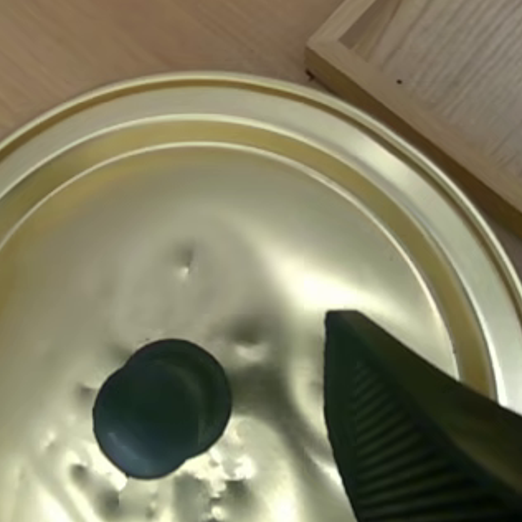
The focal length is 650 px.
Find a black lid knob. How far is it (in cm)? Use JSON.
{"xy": [162, 407], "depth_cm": 13.1}
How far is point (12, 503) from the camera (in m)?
0.162
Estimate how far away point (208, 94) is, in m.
0.172
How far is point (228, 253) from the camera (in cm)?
16.4
